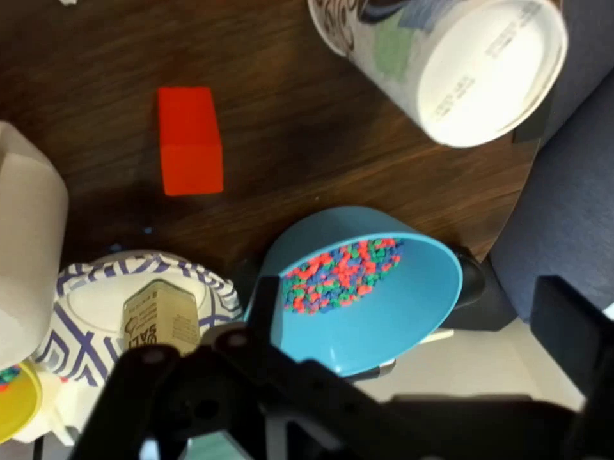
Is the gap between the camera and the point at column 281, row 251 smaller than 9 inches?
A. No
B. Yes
A
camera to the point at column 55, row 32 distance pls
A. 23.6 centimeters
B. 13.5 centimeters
A
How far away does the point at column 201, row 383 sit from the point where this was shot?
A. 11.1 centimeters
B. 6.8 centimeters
A
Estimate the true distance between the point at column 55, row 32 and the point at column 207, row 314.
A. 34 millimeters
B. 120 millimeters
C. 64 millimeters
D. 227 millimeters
D
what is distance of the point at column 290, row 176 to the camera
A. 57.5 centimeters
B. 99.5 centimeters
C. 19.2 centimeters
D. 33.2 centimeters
D
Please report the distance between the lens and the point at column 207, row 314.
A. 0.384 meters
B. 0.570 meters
A
